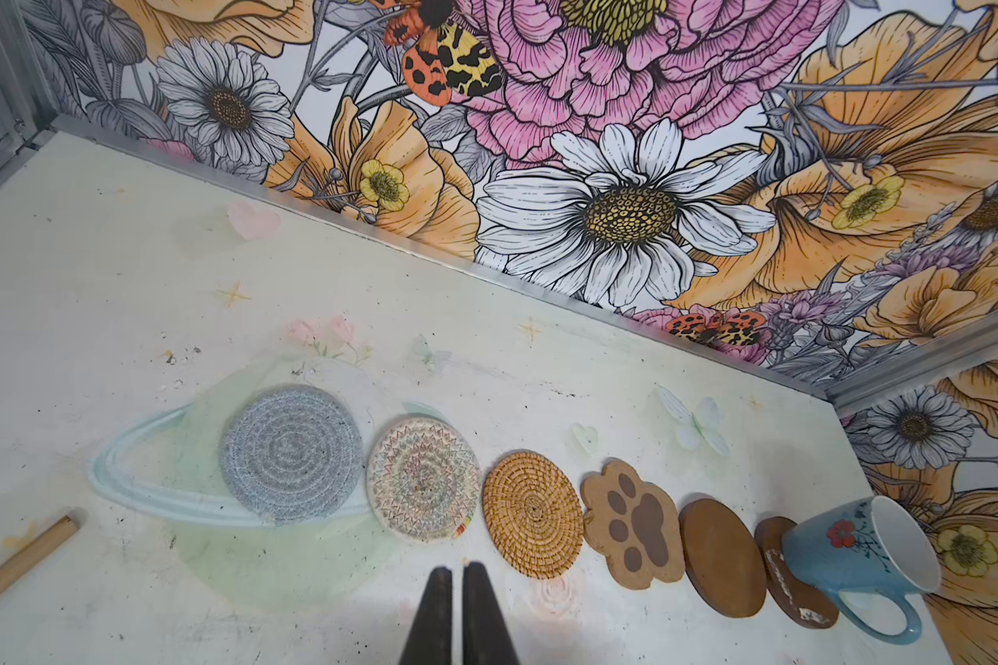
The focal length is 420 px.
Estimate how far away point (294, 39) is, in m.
0.383
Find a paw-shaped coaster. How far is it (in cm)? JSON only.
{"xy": [631, 519], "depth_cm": 43.4}
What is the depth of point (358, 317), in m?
0.439
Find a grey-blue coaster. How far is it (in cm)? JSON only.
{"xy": [294, 441], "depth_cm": 34.9}
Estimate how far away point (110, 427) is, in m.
0.309
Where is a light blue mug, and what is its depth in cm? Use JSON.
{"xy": [860, 548], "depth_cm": 40.8}
